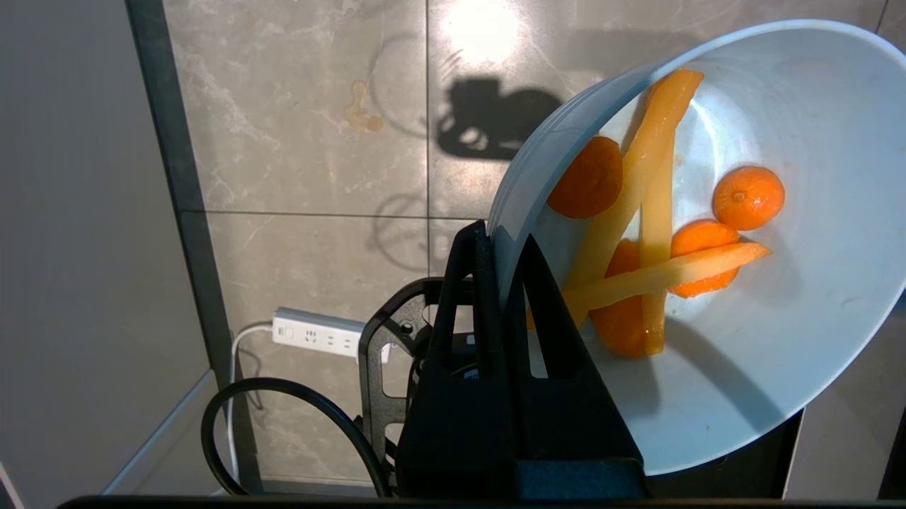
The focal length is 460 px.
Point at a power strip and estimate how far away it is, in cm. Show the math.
Location: (318, 332)
Endpoints: (313, 349), (320, 314)
Size in the image = √((320 − 313)² + (349 − 314)²) = 36 px
Real size ≈ 6.3 cm
Depth = focal length × real size / size in the image = 460 × 6.3 / 36 = 80.5 cm
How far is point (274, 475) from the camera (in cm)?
100.4
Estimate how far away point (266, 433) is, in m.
0.955
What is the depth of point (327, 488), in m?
1.000
